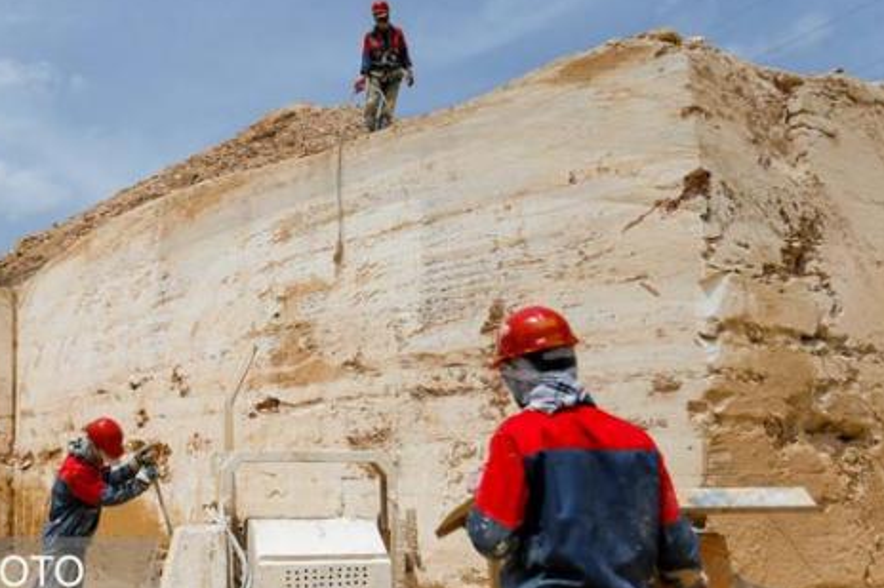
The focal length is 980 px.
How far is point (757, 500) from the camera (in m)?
2.60
